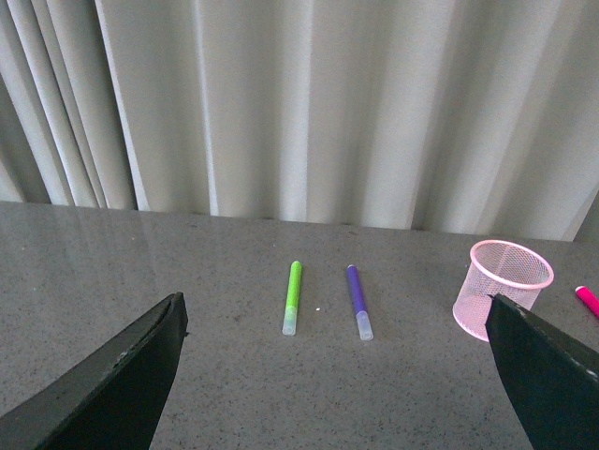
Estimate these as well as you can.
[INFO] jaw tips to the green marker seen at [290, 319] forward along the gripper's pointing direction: 26.8 cm
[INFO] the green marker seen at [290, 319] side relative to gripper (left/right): left
